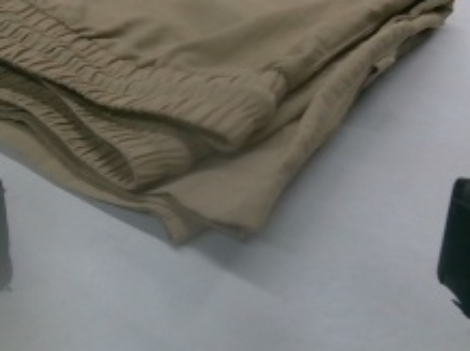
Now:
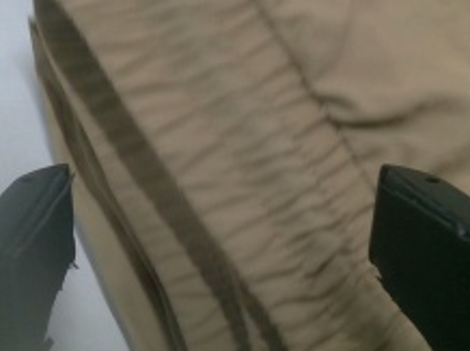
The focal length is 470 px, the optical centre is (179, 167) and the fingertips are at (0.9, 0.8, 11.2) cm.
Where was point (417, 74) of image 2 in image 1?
[125, 17]
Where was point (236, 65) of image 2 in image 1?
[30, 26]
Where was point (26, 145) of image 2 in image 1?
out of view
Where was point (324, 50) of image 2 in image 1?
[72, 15]
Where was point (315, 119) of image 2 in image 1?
[75, 37]
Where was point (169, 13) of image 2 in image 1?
out of view
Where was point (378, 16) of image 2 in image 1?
[102, 6]
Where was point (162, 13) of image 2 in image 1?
out of view
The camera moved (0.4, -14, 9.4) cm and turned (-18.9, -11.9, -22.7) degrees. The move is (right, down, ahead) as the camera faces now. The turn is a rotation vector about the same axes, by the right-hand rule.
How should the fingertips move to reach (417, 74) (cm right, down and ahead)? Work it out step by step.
Same point in image 1: (125, 17)
Lens distortion: small
Without the rotation = (125, 17) rotated by (18.9, 11.9, 22.7) degrees = (330, -172)
Parallax in y = -172 − 74 = -246 px
Pixels from centre = -172 − 167 = -339 px
Depth = (focal length × move down − pixels from centre × move ahead) ÷ parallax = (470 × (-14) − (-339) × 9.4) ÷ (-246) = (-6580 − (-3186.6)) ÷ (-246) = -3393.4 ÷ (-246) = 13.8 cm
Right of the camera = (x − centre x) × depth ÷ focal length = (417 − 179) × 13.8 ÷ 470 = 7.0 cm
Down from the camera = (y − centre y) × depth ÷ focal length = (74 − 167) × 13.8 ÷ 470 = -2.7 cm
From the fingertips = (right, down, depth) − fingertips = (7.0, -2.7, 13.8) − (0.9, 0.8, 11.2) = (6.1, -3.5, 2.6) cm
Between the fingers? no
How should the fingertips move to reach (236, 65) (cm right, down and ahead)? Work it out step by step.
Same point in image 1: (30, 26)
Lens distortion: small
Without the rotation = (30, 26) rotated by (18.9, 11.9, 22.7) degrees = (221, -195)
Parallax in y = -195 − 65 = -260 px
Pixels from centre = -195 − 167 = -362 px
Depth = (focal length × move down − pixels from centre × move ahead) ÷ parallax = (470 × (-14) − (-362) × 9.4) ÷ (-260) = (-6580 − (-3402.8)) ÷ (-260) = -3177.2 ÷ (-260) = 12.2 cm
Right of the camera = (x − centre x) × depth ÷ focal length = (236 − 179) × 12.2 ÷ 470 = 1.5 cm
Down from the camera = (y − centre y) × depth ÷ focal length = (65 − 167) × 12.2 ÷ 470 = -2.6 cm
From the fingertips = (right, down, depth) − fingertips = (1.5, -2.6, 12.2) − (0.9, 0.8, 11.2) = (0.6, -3.4, 1.0) cm
Between the fingers? no
